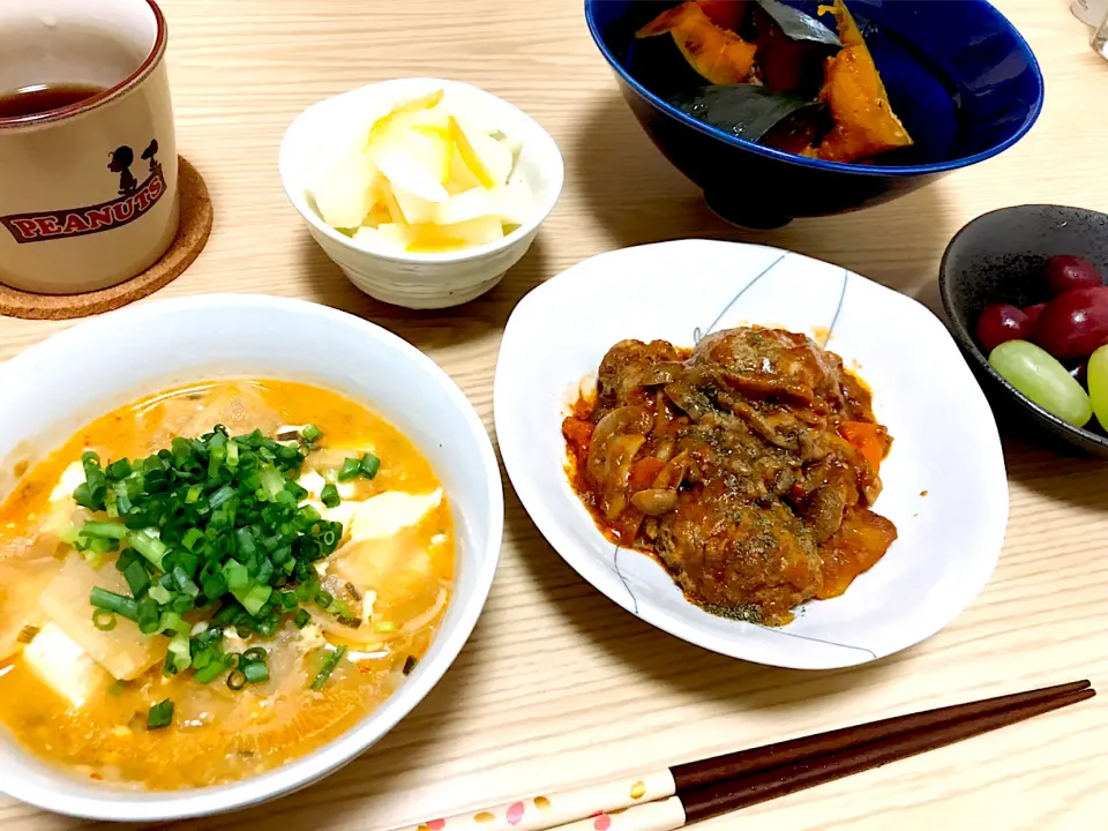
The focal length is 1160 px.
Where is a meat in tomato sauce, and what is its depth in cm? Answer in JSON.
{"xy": [735, 466], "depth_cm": 37.5}
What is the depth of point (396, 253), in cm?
38.6
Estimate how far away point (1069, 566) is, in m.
0.396
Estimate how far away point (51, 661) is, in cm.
30.6
